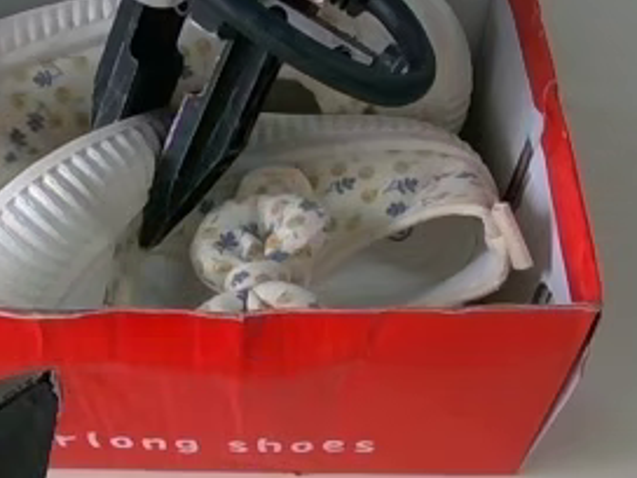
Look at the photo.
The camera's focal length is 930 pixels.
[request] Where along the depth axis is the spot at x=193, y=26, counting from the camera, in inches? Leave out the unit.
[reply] 11.2
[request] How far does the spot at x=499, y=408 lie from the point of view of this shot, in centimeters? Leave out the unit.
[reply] 22.9
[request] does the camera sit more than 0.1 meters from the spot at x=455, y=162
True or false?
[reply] True
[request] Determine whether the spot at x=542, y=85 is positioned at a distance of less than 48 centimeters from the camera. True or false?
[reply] True
